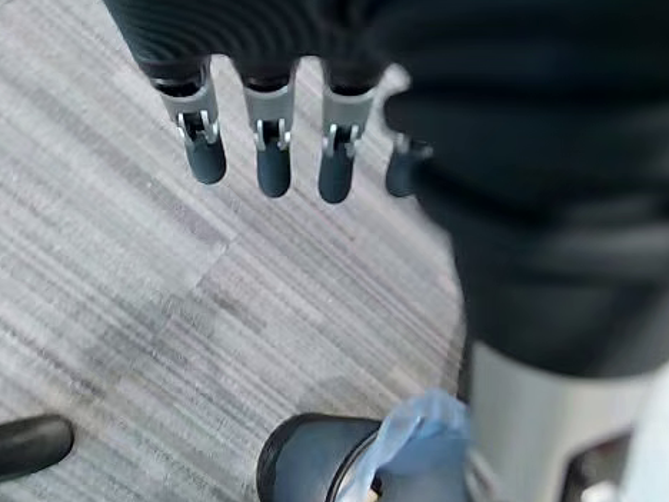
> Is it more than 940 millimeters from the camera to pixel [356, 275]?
Nope
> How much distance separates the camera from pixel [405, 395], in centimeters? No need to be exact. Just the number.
67
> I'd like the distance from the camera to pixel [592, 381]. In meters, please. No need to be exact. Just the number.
0.06
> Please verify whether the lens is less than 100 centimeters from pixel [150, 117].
Yep
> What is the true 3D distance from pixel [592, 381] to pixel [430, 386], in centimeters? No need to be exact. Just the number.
67
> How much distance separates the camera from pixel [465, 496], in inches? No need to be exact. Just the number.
19
